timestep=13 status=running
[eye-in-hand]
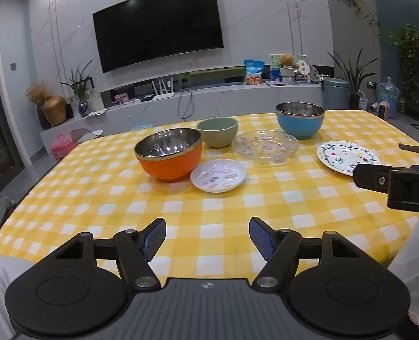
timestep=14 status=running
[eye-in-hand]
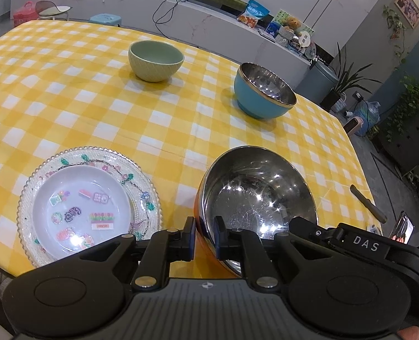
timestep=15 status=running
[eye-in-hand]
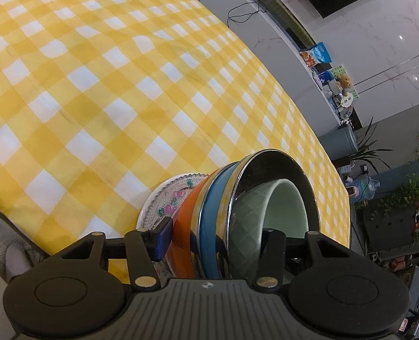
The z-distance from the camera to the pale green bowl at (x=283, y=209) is 0.16m.
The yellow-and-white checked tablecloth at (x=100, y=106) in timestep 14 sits 0.26m from the camera.
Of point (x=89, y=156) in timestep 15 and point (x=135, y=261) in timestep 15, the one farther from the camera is point (x=89, y=156) in timestep 15.
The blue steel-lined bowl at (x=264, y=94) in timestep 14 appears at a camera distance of 0.31m.
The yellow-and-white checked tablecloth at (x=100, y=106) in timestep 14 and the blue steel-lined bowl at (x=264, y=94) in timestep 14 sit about 0.25m from each other.
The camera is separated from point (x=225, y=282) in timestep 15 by 0.06m.
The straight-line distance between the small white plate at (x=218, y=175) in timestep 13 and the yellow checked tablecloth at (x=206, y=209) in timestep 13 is 0.09m.
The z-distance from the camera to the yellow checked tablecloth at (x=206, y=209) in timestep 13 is 0.30m.
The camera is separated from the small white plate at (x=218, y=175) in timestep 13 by 0.37m.
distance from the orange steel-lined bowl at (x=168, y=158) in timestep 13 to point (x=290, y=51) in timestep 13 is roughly 1.96m
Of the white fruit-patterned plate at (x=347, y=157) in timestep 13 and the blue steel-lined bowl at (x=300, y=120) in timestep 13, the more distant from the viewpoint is the blue steel-lined bowl.
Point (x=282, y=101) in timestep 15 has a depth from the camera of 0.48m.
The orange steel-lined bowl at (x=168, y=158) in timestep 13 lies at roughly 0.32m from the camera.
